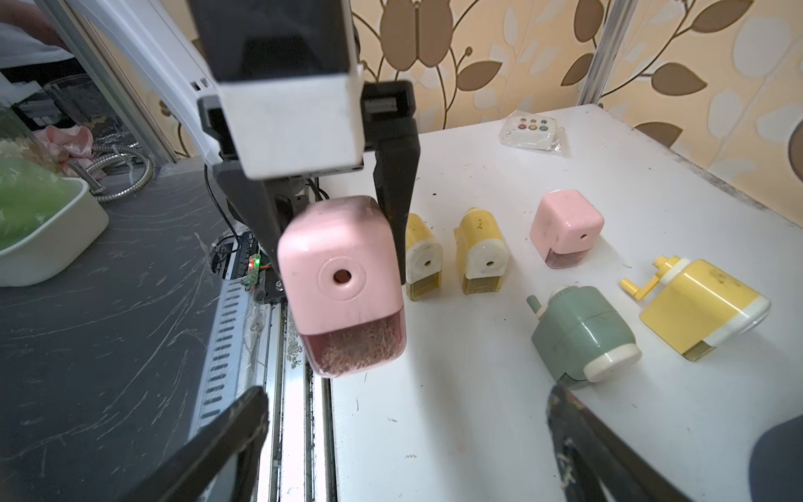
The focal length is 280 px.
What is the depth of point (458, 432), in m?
0.269
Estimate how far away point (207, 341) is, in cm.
33.9
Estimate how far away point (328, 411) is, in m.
0.289
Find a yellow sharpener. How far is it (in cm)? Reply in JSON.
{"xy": [707, 307], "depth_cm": 27.0}
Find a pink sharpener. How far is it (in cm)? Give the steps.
Location: (567, 224)
Edges: (539, 204), (587, 252)
Size in the image = √((587 - 539)² + (252 - 204)²) = 68 px
True size ≈ 8.4 cm
Depth = focal length · true size / size in the image = 280 · 8.4 / 68 = 34.6 cm
